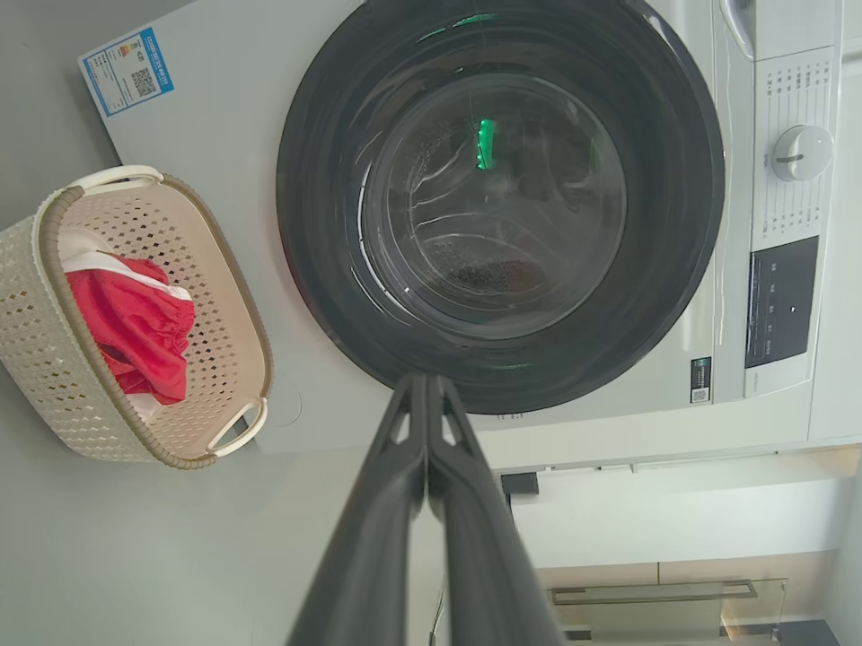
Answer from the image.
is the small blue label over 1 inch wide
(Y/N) Y
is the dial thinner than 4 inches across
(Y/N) Y
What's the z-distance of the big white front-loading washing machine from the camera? 19.1 inches
